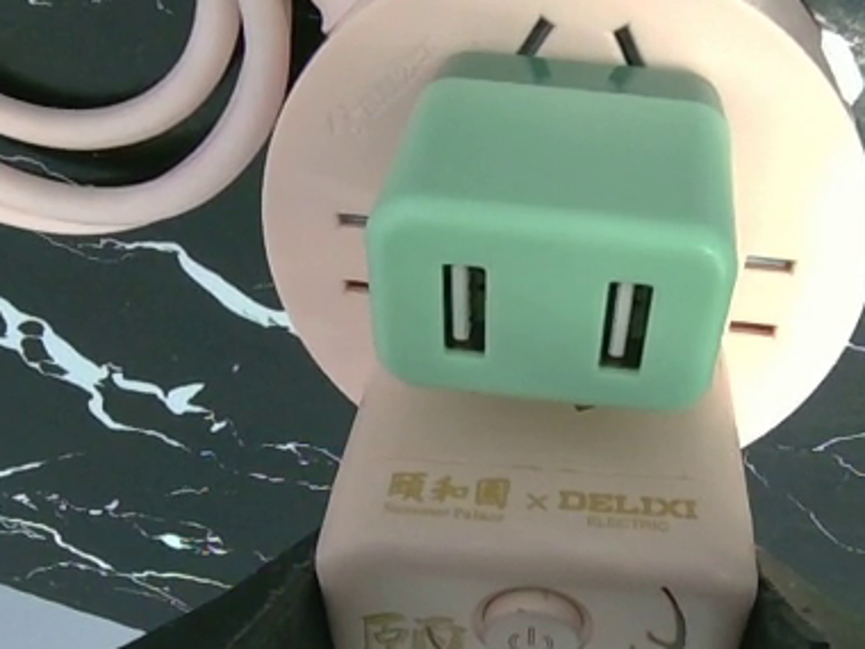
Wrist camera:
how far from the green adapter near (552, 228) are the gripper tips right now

0.071 m

